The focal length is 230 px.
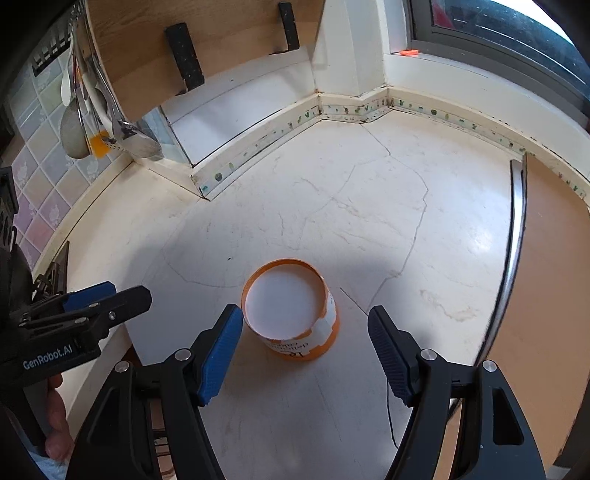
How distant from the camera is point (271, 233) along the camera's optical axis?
20.6cm

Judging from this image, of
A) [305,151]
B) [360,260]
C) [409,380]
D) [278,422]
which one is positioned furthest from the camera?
[305,151]

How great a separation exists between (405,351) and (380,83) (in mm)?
430

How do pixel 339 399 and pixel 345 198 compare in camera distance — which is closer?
pixel 339 399

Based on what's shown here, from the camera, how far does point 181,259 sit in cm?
21.3

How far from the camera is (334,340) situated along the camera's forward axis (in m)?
0.143

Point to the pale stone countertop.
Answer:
(369, 222)

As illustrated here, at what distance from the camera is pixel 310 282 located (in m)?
0.123

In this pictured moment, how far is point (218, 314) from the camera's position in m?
0.170

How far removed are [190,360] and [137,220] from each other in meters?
0.319

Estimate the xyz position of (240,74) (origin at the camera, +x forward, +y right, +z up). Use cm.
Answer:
(22.3, -8.1, 23.4)

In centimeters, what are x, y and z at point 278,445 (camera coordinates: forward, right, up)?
(10.8, -1.5, -12.4)

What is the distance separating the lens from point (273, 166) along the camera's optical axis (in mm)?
268

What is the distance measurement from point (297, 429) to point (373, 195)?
8.10 inches

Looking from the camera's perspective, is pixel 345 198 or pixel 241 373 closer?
pixel 241 373

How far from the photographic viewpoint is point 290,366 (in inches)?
5.45

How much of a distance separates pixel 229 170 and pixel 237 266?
14.8 cm

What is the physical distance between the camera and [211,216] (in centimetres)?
23.9

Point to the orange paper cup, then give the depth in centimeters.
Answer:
(291, 308), 11.8 centimeters
